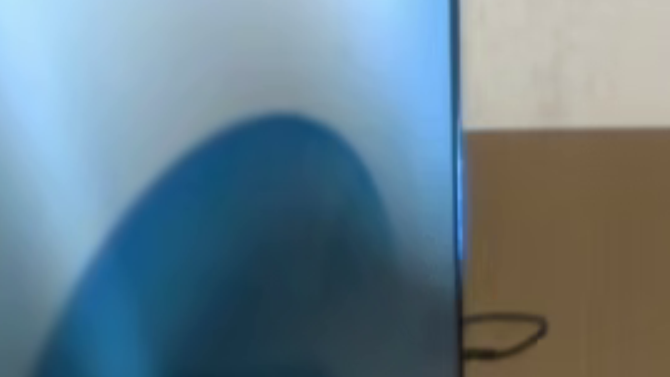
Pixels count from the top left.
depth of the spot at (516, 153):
0.97m
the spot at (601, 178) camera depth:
0.94m
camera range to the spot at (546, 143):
0.96m
